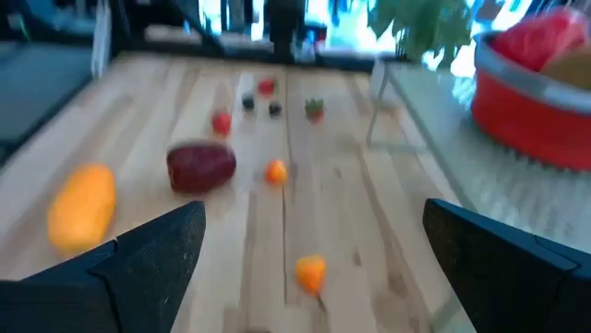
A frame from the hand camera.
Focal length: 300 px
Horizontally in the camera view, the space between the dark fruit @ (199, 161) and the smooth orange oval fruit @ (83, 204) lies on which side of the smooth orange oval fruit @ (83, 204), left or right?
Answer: right
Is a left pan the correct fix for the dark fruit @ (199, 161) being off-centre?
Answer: yes
